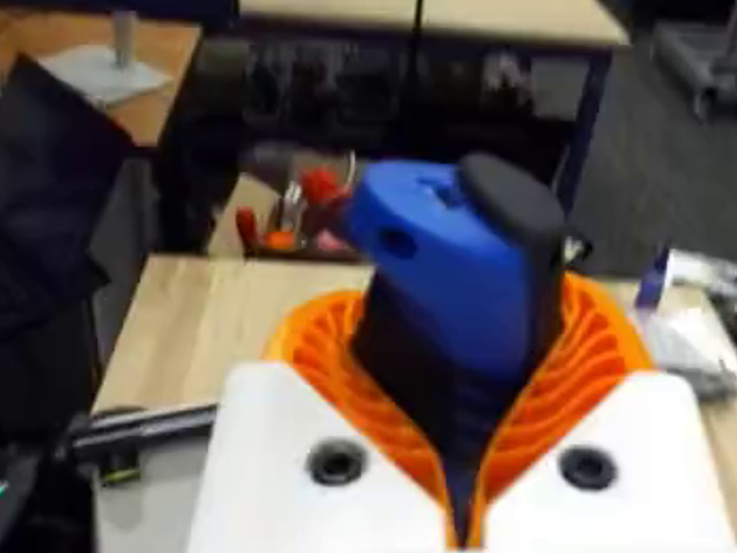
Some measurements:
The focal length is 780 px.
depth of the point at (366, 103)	3.01 m
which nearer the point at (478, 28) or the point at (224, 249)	The point at (224, 249)
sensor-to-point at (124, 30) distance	1.72 m
